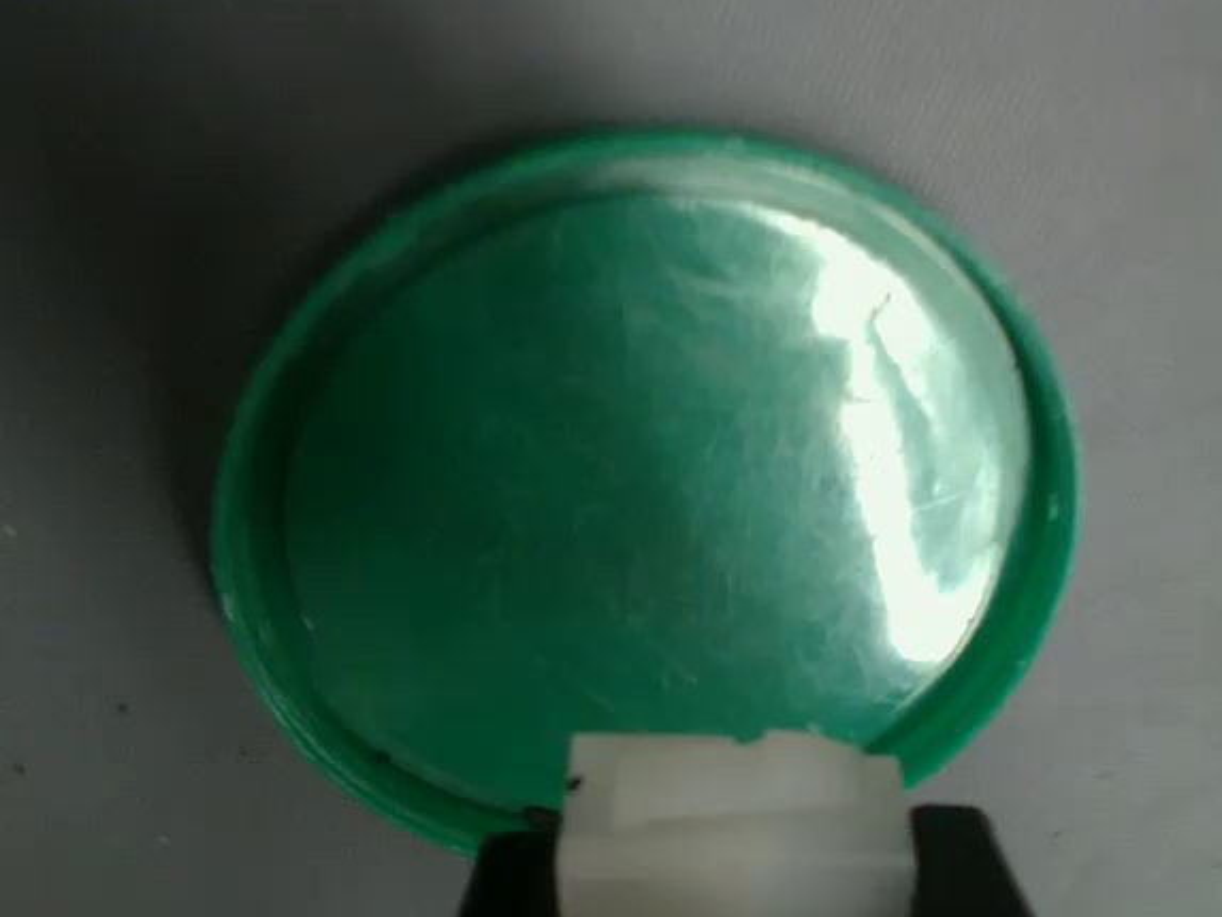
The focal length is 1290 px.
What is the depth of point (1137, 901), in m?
0.173
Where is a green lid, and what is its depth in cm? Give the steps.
Pixel: (662, 431)
Opposite edges: (214, 544), (1063, 408)
Apparent size = √((1063 − 214)² + (544 − 408)²) = 860 px
True size ≈ 8.8 cm
Distance = focal length × true size ÷ apparent size = 1290 × 8.8 ÷ 860 = 13.2 cm
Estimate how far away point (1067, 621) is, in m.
0.153
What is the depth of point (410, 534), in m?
0.134
